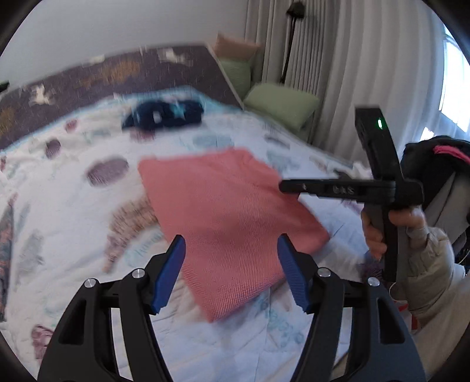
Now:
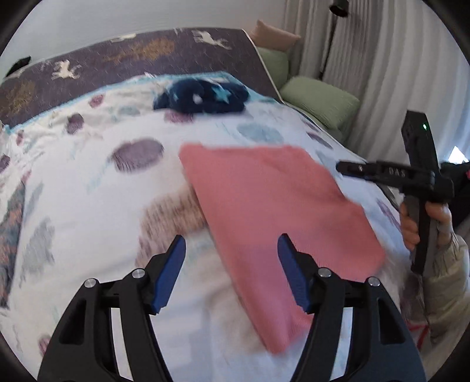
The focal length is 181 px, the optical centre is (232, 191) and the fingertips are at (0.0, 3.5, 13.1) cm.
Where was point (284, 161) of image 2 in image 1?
[226, 162]
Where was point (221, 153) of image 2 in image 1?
[172, 163]
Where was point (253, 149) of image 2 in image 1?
[201, 157]
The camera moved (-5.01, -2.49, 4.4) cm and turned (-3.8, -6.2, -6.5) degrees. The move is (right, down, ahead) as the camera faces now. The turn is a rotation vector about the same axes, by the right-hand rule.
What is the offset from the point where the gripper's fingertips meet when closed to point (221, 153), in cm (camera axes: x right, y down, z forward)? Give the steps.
Match in image 1: (172, 163)
Lens distortion: too large to triangulate
Estimated depth ≈ 25.5 cm
Right of the camera = (x - centre x) · depth / focal length = (221 - 232) · 25.5 / 181 = -1.5 cm
Down from the camera = (y - centre y) · depth / focal length = (153 - 191) · 25.5 / 181 = -5.4 cm
From the fingertips = (right, down, depth) - fingertips = (-1.5, -5.4, 25.5) - (0.0, 3.5, 13.1) = (-1.5, -8.9, 12.4) cm
Would closing now pinch that exact spot? no
